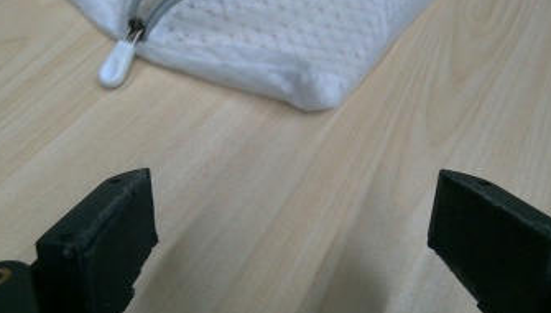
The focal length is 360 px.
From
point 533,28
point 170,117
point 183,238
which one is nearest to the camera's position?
point 183,238

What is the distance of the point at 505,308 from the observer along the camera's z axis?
7.5cm

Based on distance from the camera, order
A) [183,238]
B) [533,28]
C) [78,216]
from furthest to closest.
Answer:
1. [533,28]
2. [183,238]
3. [78,216]

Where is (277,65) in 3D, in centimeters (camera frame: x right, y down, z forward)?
(0.1, -3.9, 15.6)

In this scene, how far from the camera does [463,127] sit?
155mm

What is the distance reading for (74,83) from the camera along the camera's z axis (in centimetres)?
14.1

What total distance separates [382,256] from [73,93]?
131 millimetres

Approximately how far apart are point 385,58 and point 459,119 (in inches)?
1.71

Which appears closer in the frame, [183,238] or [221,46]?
[183,238]

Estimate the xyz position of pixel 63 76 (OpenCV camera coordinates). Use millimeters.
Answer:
(-86, -32, 142)

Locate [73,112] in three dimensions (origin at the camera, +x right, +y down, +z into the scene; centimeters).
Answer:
(-7.7, -1.7, 13.4)

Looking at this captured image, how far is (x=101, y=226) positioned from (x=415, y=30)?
0.18m

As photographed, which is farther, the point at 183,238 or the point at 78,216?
the point at 183,238

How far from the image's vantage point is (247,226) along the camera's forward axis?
11.9cm

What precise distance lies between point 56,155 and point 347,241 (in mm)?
106

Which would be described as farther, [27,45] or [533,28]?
[533,28]

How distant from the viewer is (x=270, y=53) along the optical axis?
0.16 meters

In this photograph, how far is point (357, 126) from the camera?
148 millimetres

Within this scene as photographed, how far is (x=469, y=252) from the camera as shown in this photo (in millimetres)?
85

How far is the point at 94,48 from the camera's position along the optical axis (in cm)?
15.2

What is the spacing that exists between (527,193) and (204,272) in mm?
126

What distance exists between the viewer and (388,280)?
0.12m

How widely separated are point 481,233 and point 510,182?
0.256 feet
